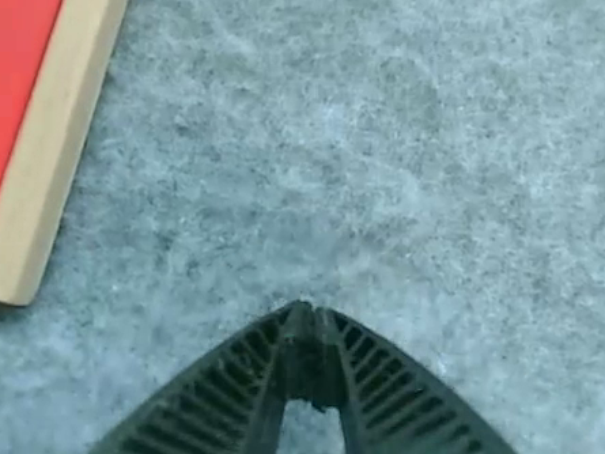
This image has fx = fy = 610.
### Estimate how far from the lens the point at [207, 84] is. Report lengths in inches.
5.7 inches

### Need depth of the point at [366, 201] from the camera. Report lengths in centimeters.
13.9 centimeters

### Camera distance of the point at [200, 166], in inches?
5.6 inches

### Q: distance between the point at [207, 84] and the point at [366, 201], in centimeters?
4.6 centimeters

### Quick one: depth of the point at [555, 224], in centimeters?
13.6 centimeters

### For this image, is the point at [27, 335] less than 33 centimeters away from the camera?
yes

